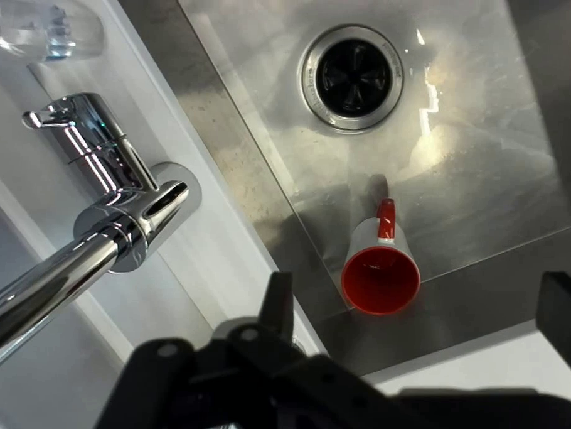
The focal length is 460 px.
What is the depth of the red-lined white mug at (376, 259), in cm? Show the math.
True size ~ 8.2 cm
Edges: (342, 272), (409, 248)
Size in pixels = sqrt((409 - 342)**2 + (272 - 248)**2) = 71 px
Distance from the camera = focal length * true size / size in pixels = 460 * 8.2 / 71 = 53.1 cm
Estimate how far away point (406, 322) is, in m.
0.588
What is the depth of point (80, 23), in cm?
36.5
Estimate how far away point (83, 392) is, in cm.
32.9
